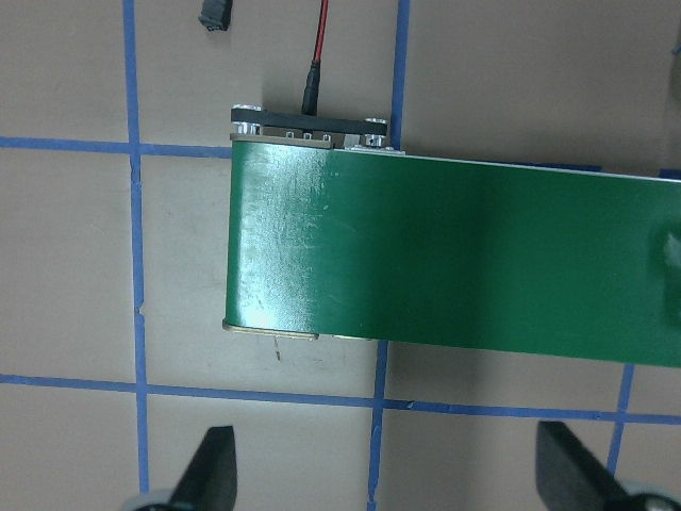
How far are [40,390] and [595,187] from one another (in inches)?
21.82

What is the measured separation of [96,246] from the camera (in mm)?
475

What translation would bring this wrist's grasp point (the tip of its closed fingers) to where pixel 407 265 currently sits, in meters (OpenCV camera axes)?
(0.038, -0.051, 0.235)

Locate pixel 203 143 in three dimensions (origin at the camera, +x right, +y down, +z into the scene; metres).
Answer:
(-0.128, -0.105, 0.452)

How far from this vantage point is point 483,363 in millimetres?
484

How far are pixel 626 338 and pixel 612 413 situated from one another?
13.2cm

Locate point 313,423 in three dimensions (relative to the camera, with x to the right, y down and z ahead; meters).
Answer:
(-0.031, 0.169, 0.503)

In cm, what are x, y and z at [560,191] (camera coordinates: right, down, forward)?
(16.7, -5.1, 38.1)

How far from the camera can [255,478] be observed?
517 millimetres

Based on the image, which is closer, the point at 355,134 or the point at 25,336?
the point at 355,134

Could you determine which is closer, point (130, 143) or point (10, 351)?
point (130, 143)

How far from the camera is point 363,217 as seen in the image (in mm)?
389

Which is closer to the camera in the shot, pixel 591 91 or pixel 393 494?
pixel 591 91

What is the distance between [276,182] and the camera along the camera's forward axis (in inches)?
15.20

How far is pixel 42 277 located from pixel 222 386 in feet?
0.679

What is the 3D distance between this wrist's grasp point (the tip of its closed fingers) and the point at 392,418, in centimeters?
35.7

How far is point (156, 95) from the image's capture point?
0.445 metres

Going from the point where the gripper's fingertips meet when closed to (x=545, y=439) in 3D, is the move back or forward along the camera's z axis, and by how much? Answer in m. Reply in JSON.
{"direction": "back", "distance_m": 0.023}

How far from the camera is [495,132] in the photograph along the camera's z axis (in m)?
0.441

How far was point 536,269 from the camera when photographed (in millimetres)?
393

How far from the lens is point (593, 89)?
432 millimetres

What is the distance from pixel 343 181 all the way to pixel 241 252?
100 mm

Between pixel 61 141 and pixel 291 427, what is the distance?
353 mm

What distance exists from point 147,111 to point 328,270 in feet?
0.738

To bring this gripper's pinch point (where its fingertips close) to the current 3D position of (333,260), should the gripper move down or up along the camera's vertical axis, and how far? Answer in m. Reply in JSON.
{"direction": "up", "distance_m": 0.055}

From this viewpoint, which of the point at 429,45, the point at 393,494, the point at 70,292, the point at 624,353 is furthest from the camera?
the point at 393,494

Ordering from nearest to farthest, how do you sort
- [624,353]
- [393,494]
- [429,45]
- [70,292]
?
[624,353] < [429,45] < [70,292] < [393,494]
